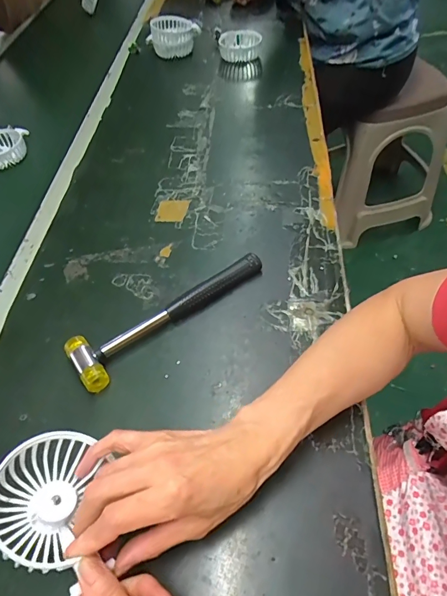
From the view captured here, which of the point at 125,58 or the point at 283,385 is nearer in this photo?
the point at 283,385

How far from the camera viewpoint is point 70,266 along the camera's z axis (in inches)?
20.26

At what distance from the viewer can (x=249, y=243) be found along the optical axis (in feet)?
1.723

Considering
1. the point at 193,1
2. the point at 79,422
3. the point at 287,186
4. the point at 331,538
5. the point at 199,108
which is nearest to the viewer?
the point at 331,538

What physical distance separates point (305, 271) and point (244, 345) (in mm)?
126

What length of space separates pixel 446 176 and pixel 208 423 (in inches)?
62.64

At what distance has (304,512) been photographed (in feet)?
1.076

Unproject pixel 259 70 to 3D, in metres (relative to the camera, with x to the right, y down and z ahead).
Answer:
(0.078, -0.489, 0.850)

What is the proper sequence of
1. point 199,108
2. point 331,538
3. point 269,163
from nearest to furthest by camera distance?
point 331,538, point 269,163, point 199,108

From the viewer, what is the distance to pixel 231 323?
442 mm

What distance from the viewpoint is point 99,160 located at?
647 mm

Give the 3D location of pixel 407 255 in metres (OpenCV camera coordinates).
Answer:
(0.635, -0.146, 1.363)

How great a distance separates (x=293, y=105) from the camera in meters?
0.722

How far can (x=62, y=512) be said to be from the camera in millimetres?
287

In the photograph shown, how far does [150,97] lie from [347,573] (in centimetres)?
82.4

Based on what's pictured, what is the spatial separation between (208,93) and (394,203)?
790 millimetres

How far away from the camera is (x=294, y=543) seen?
316mm

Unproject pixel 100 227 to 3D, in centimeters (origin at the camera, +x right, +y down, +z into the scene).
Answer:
(-17.4, -9.9, 56.1)

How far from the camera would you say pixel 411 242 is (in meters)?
1.378

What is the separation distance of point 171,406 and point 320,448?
14.6cm

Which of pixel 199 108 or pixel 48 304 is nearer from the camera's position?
pixel 48 304

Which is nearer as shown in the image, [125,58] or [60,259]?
[60,259]

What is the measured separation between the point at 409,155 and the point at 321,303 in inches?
53.41
